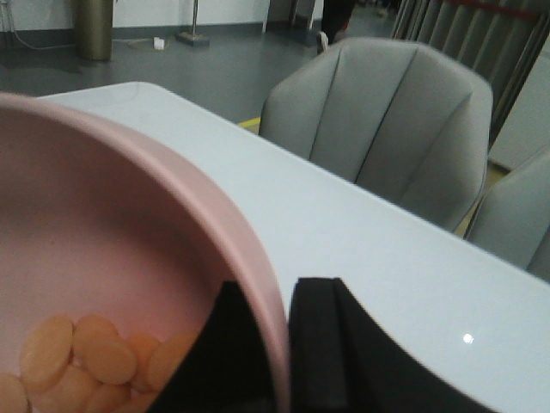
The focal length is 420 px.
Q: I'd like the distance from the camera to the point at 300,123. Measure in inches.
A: 38.1 inches
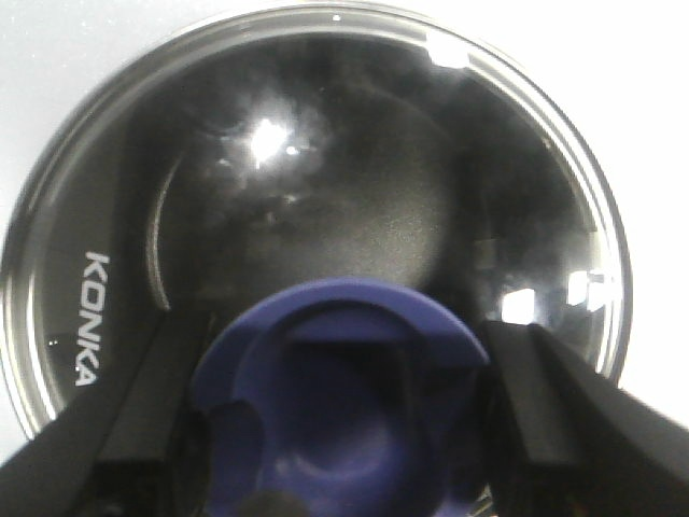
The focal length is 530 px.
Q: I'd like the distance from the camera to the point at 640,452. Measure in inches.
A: 3.0 inches
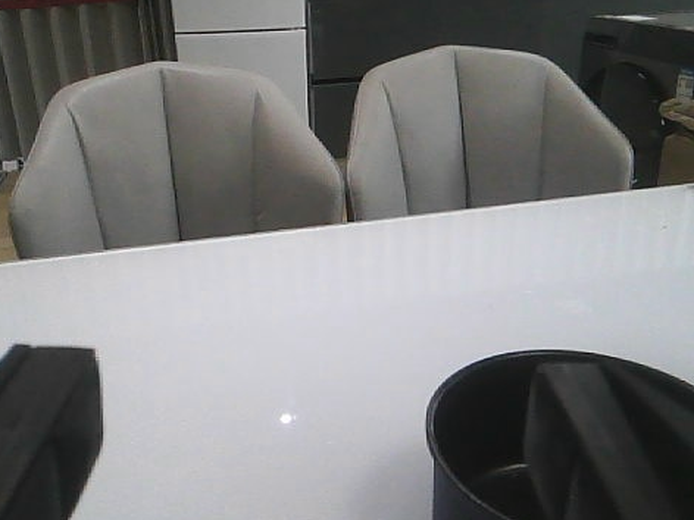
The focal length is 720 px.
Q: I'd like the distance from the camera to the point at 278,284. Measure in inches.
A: 30.7 inches
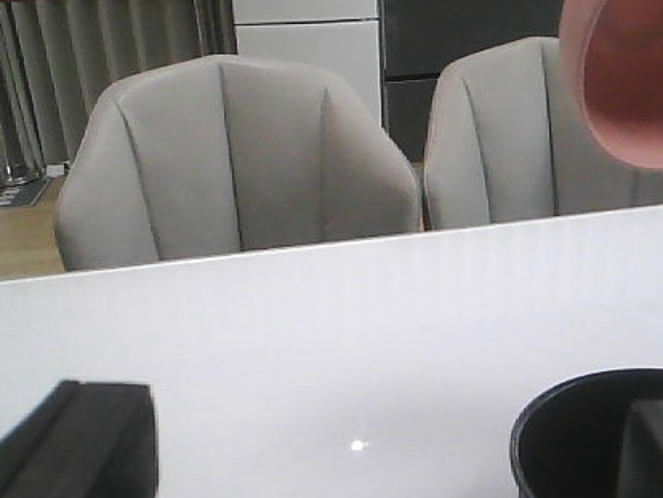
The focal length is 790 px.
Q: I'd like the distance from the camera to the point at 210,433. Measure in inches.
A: 23.0 inches
